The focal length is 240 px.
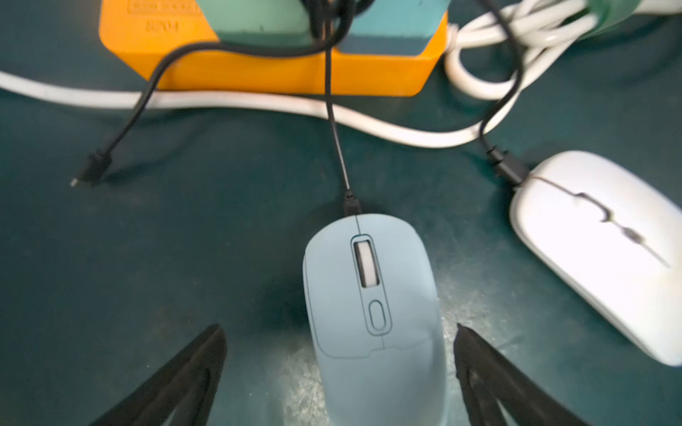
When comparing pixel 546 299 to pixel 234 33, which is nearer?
pixel 234 33

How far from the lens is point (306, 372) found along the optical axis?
0.124 metres

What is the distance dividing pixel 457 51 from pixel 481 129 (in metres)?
0.042

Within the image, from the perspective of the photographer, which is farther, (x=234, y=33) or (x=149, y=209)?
(x=149, y=209)

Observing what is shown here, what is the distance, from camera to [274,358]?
12.4cm

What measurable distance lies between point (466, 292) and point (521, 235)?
0.038m

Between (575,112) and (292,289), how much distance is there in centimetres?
18.3

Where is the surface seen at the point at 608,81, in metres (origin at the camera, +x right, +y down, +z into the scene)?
(0.155, -0.067, 0.135)

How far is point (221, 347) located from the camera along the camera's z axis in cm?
9.3

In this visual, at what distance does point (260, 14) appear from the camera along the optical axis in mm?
85

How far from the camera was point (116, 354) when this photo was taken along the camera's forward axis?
125 millimetres

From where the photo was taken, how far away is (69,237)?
0.130m

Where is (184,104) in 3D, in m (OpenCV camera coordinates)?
(-0.082, -0.051, 0.128)

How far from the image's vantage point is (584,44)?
0.451 feet

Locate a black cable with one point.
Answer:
(337,147)

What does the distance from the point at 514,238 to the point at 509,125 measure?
0.194ft

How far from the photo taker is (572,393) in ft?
0.401

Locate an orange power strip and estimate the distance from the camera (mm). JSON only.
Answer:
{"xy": [295, 70], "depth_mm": 114}

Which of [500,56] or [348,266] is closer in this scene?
[348,266]
